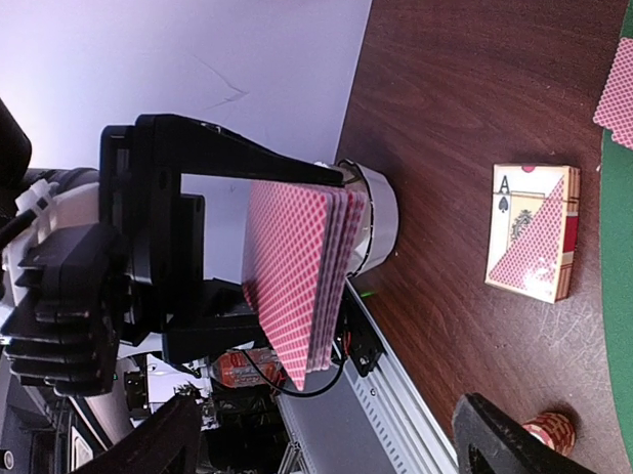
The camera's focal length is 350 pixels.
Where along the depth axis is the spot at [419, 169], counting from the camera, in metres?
It's 0.348 m away.
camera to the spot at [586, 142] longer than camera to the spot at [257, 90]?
No
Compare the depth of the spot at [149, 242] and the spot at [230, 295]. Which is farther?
Looks like the spot at [230, 295].
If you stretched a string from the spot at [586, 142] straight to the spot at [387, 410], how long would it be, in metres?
Approximately 0.374 m.
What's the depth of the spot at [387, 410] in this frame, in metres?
0.403 m.
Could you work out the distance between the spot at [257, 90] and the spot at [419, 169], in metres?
That's roughly 0.282 m.
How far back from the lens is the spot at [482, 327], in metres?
0.273 m or so.
